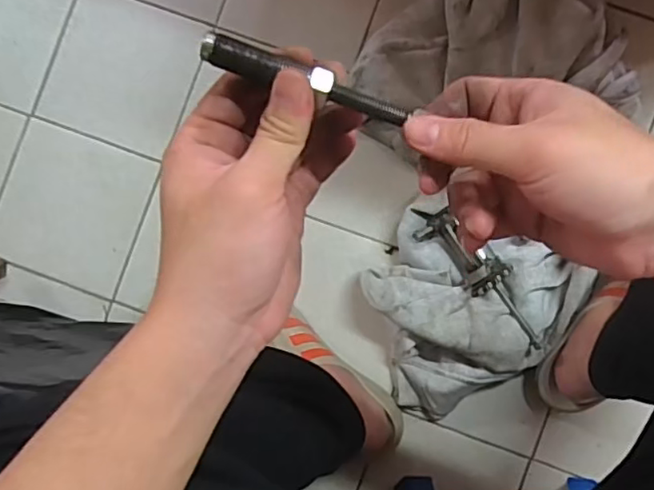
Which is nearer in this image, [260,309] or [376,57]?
[260,309]

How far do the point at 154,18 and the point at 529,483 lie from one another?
814mm

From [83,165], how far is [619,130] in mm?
787

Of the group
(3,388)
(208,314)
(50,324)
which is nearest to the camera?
(208,314)

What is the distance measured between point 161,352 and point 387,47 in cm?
57.4

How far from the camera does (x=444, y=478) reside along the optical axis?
0.79 meters

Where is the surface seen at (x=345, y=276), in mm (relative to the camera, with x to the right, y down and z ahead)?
(28, 42, 821)

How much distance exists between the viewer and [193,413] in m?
0.29

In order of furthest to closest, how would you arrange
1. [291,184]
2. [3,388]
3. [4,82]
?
[4,82]
[3,388]
[291,184]

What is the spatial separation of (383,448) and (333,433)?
0.373 feet

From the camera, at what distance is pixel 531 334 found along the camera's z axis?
694 mm

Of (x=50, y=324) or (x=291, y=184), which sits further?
(x=50, y=324)

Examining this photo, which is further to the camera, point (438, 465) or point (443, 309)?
point (438, 465)

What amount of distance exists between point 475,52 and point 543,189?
52.3cm

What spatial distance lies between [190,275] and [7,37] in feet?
2.70

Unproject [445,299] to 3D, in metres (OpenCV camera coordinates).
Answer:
(0.144, 0.066, 0.718)

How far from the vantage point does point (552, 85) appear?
0.914ft

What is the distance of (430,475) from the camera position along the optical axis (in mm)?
786

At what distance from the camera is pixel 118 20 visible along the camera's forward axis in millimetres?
893

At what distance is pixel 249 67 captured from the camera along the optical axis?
0.28 metres

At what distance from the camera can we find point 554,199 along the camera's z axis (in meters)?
0.25

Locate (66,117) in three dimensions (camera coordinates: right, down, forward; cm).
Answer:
(-36.0, -17.9, 90.1)

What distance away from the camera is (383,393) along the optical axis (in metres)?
0.78
